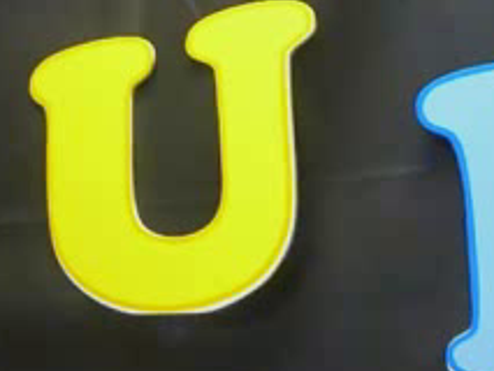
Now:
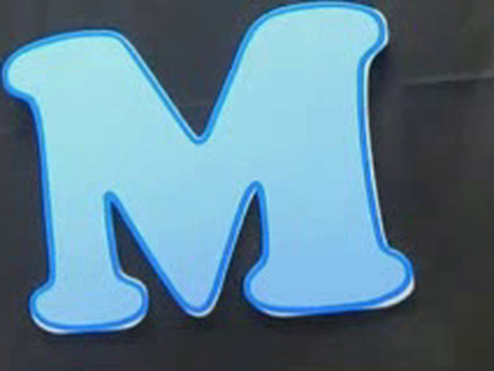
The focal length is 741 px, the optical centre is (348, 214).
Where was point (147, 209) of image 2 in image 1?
out of view
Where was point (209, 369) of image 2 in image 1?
out of view
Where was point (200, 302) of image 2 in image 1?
out of view
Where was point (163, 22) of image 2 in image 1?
out of view
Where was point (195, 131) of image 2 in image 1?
out of view
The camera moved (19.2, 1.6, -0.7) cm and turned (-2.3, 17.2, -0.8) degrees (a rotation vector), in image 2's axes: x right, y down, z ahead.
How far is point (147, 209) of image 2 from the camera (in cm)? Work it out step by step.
Match in image 1: out of view, so can't triangulate
Depth by eye ≈ 64.2 cm
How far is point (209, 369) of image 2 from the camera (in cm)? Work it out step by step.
Match in image 1: out of view, so can't triangulate
Depth by eye ≈ 64.3 cm
